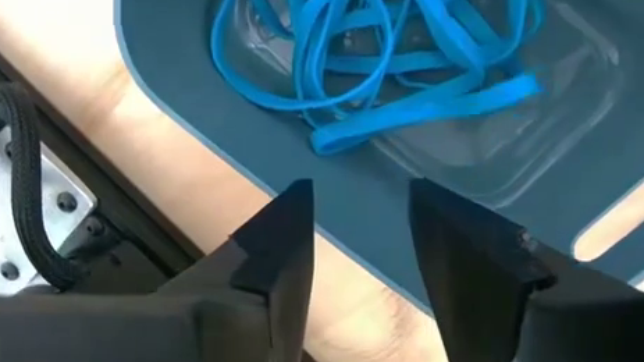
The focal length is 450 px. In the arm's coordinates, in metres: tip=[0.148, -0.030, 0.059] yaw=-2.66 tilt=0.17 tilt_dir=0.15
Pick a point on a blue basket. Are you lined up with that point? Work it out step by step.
Blue basket: at (287, 149)
Spot straight below the gripper: (369, 142)
Error right in the picture ≈ -0.026 m
Error up in the picture ≈ 0.000 m
Picture right, in the arm's axes = (cos(yaw), sin(yaw)) = (cos(-2.66), sin(-2.66)) = (-0.886, -0.463)
Picture up, in the arm's axes = (-sin(yaw), cos(yaw)) = (0.463, -0.886)
Move = error right × picture right + error up × picture up = -0.026 × (-0.886, -0.463) + 0.000 × (0.463, -0.886) = (0.023, 0.012) m
New position = tip + move = (0.148, -0.030) + (0.023, 0.012) = (0.171, -0.018) m
Distance to move = √(0.023² + 0.012²) = 0.026 m
Lined up (within 0.02 m)? 0.026 ≥ 0.02, so no
